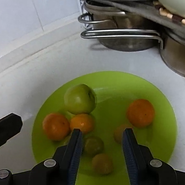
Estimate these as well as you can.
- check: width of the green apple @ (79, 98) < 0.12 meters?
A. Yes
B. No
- A
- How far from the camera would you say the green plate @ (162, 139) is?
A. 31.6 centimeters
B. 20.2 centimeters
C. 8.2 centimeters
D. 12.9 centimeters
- B
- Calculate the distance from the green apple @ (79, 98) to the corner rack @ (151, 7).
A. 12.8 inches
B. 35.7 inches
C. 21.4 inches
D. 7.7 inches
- D
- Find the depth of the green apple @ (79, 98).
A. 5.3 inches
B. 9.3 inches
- B
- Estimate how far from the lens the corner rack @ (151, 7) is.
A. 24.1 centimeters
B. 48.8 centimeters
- A
